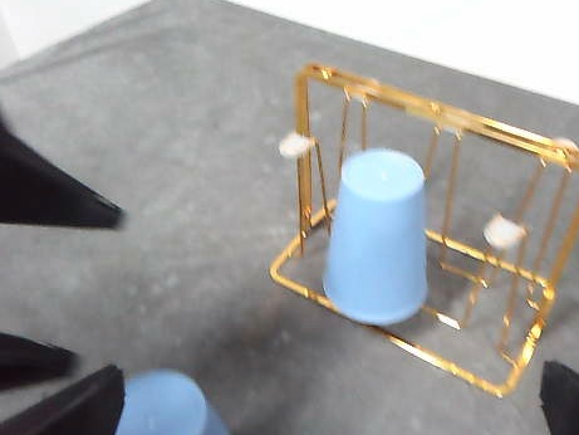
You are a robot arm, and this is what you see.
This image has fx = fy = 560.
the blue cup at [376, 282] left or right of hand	right
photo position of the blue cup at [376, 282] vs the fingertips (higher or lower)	higher
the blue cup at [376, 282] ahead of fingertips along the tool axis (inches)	10
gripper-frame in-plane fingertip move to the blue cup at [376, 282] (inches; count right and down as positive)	(1, 4)
